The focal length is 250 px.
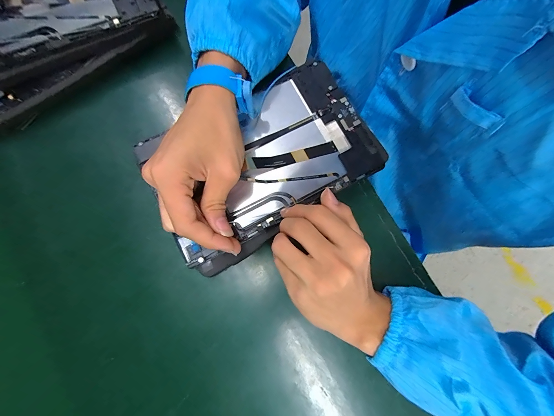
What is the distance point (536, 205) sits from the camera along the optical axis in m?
0.187

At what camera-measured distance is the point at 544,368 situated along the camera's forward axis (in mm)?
201

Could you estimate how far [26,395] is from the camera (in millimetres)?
351

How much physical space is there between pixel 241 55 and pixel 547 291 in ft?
4.694

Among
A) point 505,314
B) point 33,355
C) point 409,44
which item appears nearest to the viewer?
point 409,44

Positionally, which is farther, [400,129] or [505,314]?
[505,314]

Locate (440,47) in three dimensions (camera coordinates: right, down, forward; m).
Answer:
(0.118, -0.116, 0.182)

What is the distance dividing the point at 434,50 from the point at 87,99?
358mm

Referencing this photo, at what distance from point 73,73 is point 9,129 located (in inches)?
3.69

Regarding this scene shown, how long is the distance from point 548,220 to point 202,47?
1.049 feet

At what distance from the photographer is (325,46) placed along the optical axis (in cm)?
31.7

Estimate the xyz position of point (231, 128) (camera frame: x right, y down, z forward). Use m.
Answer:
(-0.041, -0.071, 0.223)

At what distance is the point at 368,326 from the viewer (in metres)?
0.233

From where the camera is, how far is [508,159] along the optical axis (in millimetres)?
183

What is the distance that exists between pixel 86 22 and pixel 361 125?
1.080 feet

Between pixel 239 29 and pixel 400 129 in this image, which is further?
pixel 400 129

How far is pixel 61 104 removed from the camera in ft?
0.952

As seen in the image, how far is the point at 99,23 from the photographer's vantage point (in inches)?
11.09

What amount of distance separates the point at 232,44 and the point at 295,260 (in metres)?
0.204

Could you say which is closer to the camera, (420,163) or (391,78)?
(391,78)

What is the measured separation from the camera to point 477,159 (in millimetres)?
204

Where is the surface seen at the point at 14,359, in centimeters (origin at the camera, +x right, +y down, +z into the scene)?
(-35.8, 20.6, 34.3)

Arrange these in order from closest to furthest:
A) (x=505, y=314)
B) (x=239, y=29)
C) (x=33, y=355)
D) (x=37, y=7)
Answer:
(x=239, y=29) < (x=37, y=7) < (x=33, y=355) < (x=505, y=314)
